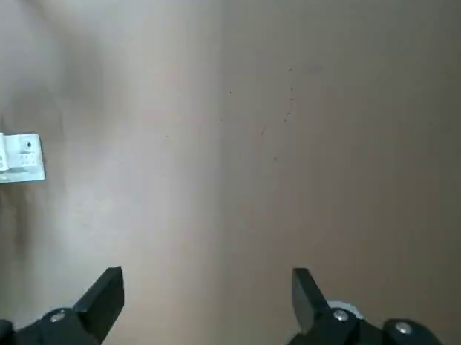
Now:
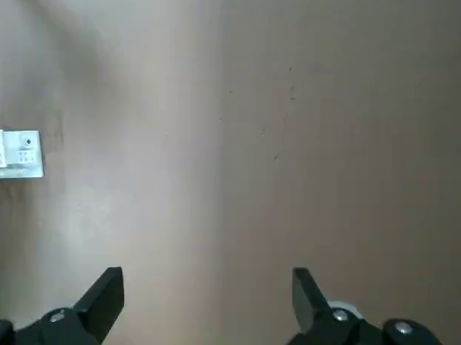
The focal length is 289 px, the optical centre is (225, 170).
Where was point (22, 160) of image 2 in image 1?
[23, 163]
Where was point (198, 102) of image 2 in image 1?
[197, 103]
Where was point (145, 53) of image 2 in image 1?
[144, 55]
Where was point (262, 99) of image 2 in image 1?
[260, 100]
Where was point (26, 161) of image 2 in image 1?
[27, 164]
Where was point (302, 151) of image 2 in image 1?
[301, 152]
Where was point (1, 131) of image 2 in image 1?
[1, 135]
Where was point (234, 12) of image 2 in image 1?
[232, 14]
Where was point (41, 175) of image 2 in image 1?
[42, 178]
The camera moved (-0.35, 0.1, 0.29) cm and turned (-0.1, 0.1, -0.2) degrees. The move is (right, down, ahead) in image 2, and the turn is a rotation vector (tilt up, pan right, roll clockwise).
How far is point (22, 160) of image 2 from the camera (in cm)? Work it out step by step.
Same point in image 1: (23, 163)
Lens distortion: small
With the camera's turn undone = (23, 163) rotated by (0.1, -0.1, 0.2) degrees = (22, 162)
Shift in y = 162 − 160 = 2 px, too small to triangulate
Depth ≈ 60.8 cm
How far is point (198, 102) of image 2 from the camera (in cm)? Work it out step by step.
Same point in image 1: (197, 103)
Lens distortion: small
With the camera's turn undone = (197, 103) rotated by (0.1, -0.1, 0.2) degrees = (197, 102)
Shift in x = 197 − 198 = -1 px, too small to triangulate
Depth ≈ 58.0 cm
